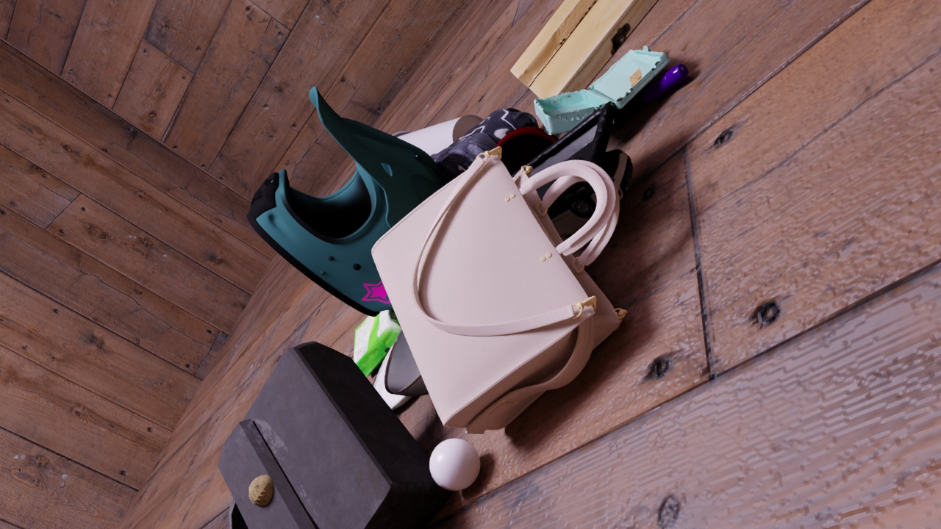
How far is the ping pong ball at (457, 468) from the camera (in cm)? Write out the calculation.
Edges: (454, 438), (454, 491)
Real size ~ 4.2 cm
Size in pixels = 491 - 438 = 53 px
Focal length ~ 670 px
Distance from the camera = focal length * real size / size in pixels = 670 * 4.2 / 53 = 53.1 cm
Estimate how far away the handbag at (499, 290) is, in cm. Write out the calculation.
Edges: (497, 147), (497, 430)
Real size ~ 22.1 cm
Size in pixels = 430 - 147 = 283 px
Distance from the camera = focal length * real size / size in pixels = 670 * 22.1 / 283 = 52.3 cm
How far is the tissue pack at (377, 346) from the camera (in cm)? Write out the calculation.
Edges: (392, 310), (357, 365)
Real size ~ 9.1 cm
Size in pixels = sqrt((392 - 357)**2 + (365 - 310)**2) = 65 px
Distance from the camera = focal length * real size / size in pixels = 670 * 9.1 / 65 = 93.8 cm
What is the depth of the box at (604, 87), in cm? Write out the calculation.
Edges: (541, 122), (668, 55)
Real size ~ 15.5 cm
Size in pixels = sqrt((668 - 541)**2 + (122 - 55)**2) = 144 px
Distance from the camera = focal length * real size / size in pixels = 670 * 15.5 / 144 = 72.1 cm
